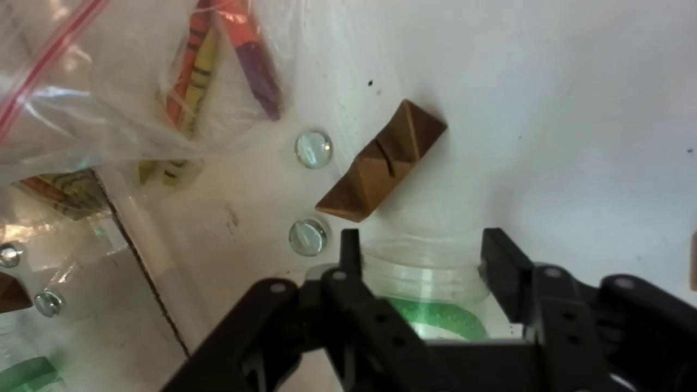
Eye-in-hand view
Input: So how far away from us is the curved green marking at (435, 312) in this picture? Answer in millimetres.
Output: 192mm.
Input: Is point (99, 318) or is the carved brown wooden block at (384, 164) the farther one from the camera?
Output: Point (99, 318).
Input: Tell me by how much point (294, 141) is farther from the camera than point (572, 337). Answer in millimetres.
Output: 105mm.
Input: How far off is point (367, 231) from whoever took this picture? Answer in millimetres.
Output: 196mm.
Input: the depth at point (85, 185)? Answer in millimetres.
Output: 235mm.
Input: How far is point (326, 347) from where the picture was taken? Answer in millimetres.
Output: 123mm.
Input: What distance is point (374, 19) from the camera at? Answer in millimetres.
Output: 168mm.
